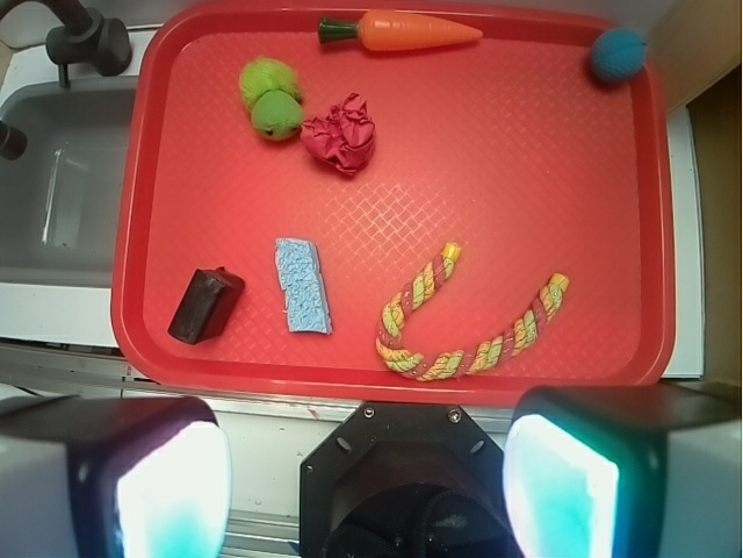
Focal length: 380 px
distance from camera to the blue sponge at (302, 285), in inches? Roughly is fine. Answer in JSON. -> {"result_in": 11}
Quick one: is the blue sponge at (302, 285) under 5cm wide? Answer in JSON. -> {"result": true}
